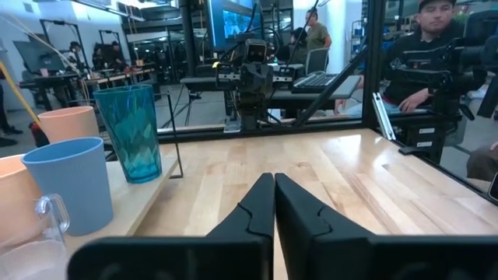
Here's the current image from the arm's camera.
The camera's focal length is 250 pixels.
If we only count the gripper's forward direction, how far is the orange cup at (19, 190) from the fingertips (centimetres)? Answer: I'd say 14.9 cm.
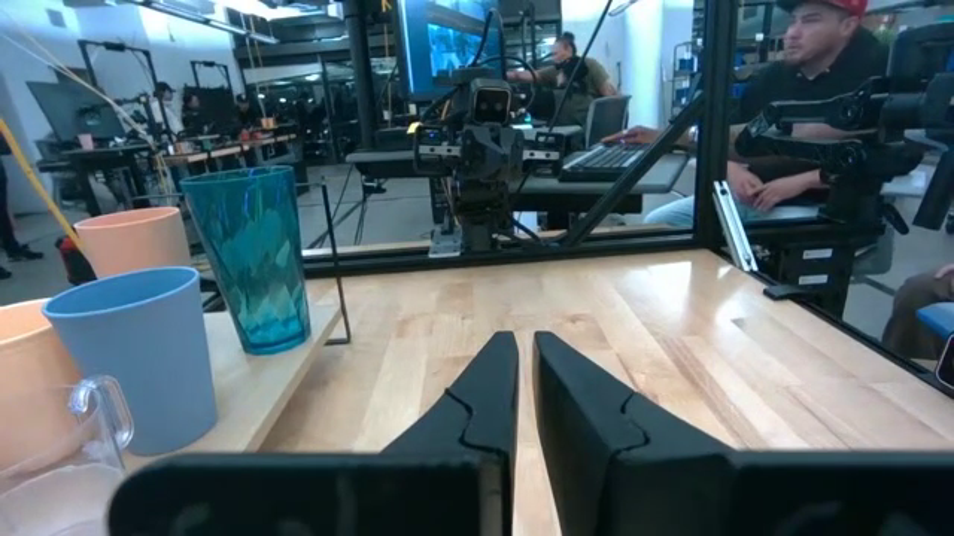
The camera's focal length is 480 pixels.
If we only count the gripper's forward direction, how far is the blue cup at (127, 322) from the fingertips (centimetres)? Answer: I'd say 14.5 cm.
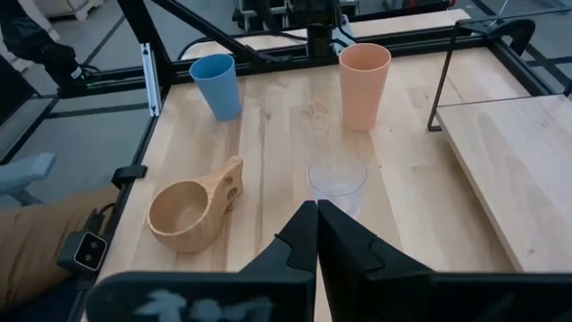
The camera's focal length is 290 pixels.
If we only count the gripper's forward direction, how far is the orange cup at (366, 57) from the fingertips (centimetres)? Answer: I'd say 38.8 cm.
